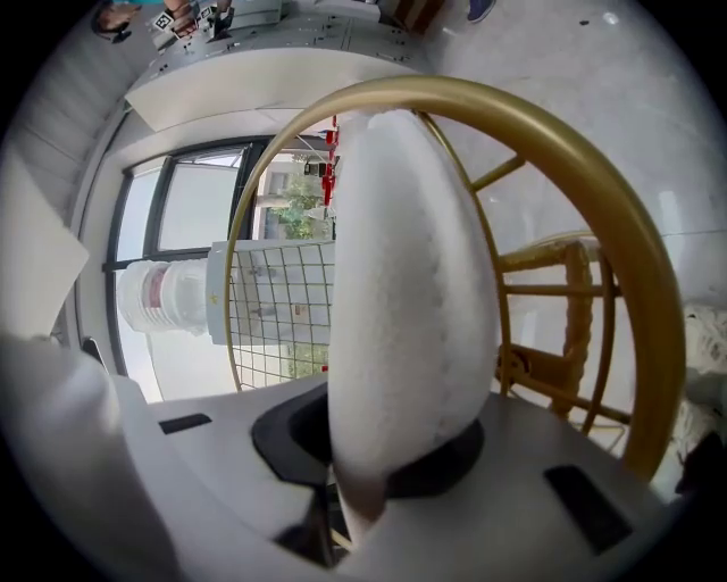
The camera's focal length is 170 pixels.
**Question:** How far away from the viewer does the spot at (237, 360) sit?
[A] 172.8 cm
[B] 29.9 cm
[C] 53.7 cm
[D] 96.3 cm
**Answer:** [D]

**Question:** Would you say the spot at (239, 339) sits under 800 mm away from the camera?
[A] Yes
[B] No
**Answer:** [A]

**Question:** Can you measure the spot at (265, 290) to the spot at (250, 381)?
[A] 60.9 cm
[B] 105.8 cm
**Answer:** [B]

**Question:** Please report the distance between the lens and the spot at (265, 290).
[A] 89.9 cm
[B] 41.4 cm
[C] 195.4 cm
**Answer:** [B]

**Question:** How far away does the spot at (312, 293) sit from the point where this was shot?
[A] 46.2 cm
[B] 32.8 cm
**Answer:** [A]

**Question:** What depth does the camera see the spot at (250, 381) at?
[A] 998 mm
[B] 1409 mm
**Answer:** [A]

